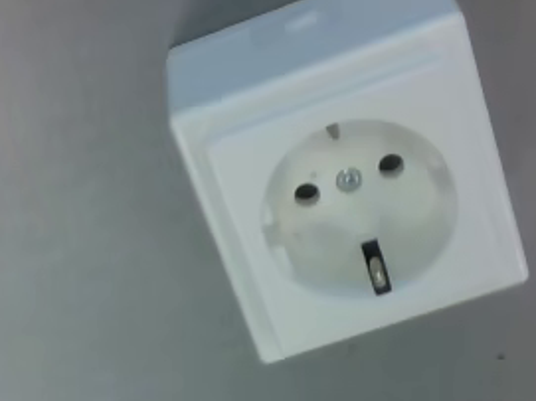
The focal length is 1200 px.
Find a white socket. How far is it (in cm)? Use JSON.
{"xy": [329, 119], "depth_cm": 23.5}
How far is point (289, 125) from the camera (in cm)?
23.6
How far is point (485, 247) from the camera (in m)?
0.25
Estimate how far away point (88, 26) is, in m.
0.28
